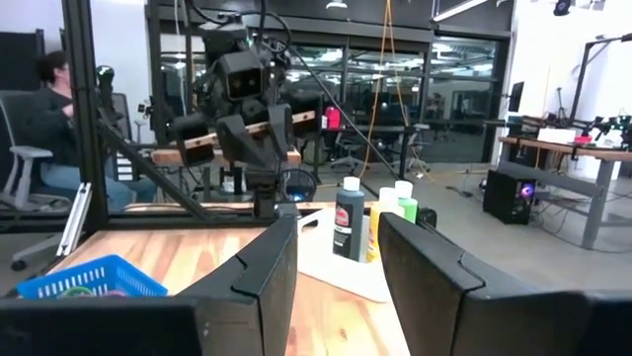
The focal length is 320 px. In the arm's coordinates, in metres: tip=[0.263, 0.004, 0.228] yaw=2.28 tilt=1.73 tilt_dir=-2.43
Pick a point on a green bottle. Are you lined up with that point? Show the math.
Green bottle: pixel (407, 202)
Going straight down, the gripper lands: below the picture
Error right in the picture: about 0.138 m
Error up in the picture: about 0.391 m
Picture right, in the arm's axes = (cos(yaw), sin(yaw)) = (cos(2.28), sin(2.28)) = (-0.651, 0.759)
Picture up, in the arm's axes = (-sin(yaw), cos(yaw)) = (-0.759, -0.651)
Move = error right * picture right + error up * picture up = 0.138 * (-0.651, 0.759) + 0.391 * (-0.759, -0.651) = (-0.387, -0.150) m
Goal = tip + move = (0.263, 0.004) + (-0.387, -0.150) = (-0.124, -0.146) m
Distance to move = sqrt((-0.387)^2 + (-0.150)^2) = 0.415 m
Lined up (within 0.02 m)? 0.415 >= 0.02, so no
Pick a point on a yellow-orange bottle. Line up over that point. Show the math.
Yellow-orange bottle: pixel (385, 202)
Going straight down, the gripper lands: below the picture
Error right in the picture: about 0.092 m
Error up in the picture: about 0.342 m
Picture right, in the arm's axes = (cos(yaw), sin(yaw)) = (cos(2.28), sin(2.28)) = (-0.651, 0.759)
Picture up, in the arm's axes = (-sin(yaw), cos(yaw)) = (-0.759, -0.651)
Move = error right * picture right + error up * picture up = 0.092 * (-0.651, 0.759) + 0.342 * (-0.759, -0.651) = (-0.319, -0.153) m
Goal = tip + move = (0.263, 0.004) + (-0.319, -0.153) = (-0.056, -0.149) m
Distance to move = sqrt((-0.319)^2 + (-0.153)^2) = 0.354 m
Lined up before moving (within 0.02 m)? 0.354 >= 0.02, so no
